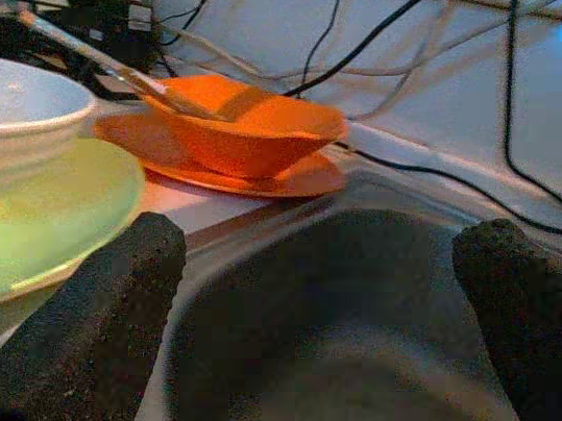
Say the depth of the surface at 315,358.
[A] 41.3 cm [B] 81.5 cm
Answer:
[A] 41.3 cm
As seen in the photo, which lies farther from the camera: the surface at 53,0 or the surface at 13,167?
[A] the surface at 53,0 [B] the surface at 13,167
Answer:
[A] the surface at 53,0
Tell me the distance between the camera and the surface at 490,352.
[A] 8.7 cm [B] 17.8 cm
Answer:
[A] 8.7 cm
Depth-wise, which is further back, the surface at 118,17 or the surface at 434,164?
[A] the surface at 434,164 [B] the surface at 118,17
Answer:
[B] the surface at 118,17
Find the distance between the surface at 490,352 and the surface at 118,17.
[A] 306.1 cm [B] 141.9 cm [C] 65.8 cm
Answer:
[C] 65.8 cm
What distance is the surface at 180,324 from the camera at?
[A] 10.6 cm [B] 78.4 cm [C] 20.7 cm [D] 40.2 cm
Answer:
[C] 20.7 cm
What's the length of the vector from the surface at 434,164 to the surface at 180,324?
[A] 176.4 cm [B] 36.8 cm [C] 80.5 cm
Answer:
[B] 36.8 cm
